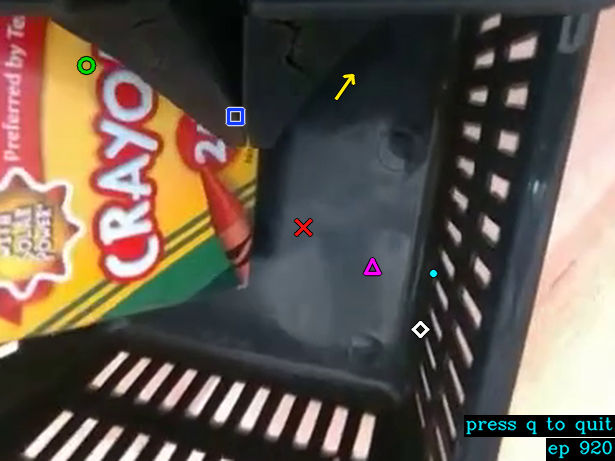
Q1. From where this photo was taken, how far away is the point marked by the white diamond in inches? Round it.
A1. 5 in

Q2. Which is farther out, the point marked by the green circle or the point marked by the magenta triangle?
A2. The point marked by the magenta triangle

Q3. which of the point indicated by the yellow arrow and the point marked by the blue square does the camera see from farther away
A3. The point indicated by the yellow arrow

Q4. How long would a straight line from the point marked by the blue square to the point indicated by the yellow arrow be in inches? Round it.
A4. 2 in

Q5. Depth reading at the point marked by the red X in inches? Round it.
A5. 5 in

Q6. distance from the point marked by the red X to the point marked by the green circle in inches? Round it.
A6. 3 in

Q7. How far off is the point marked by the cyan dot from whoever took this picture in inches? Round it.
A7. 5 in

